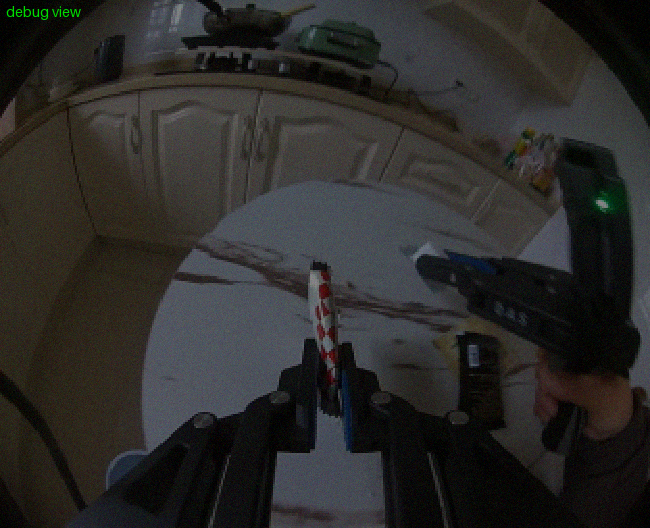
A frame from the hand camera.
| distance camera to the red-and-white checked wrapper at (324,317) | 4.0 inches |
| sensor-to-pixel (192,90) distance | 20.0 inches |
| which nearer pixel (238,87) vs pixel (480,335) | Pixel (480,335) |
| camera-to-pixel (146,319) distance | 32.1 inches |
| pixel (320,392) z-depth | 3.9 inches |
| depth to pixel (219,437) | 2.4 inches |
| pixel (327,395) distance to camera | 3.8 inches |
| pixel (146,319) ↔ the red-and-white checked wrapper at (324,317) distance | 39.8 inches |
